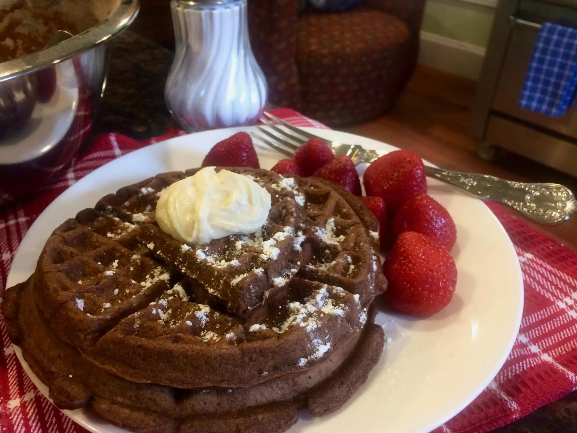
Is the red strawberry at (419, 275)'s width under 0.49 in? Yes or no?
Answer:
No
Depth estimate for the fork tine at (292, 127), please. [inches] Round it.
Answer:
17 in from the camera.
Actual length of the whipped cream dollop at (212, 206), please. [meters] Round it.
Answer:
0.05 m.
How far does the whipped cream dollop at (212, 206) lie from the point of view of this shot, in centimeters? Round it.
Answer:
Roughly 29 cm.
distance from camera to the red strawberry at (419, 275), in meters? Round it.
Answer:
About 0.30 m.
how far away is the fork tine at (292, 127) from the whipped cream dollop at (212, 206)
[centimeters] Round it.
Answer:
It comes to 14 cm.
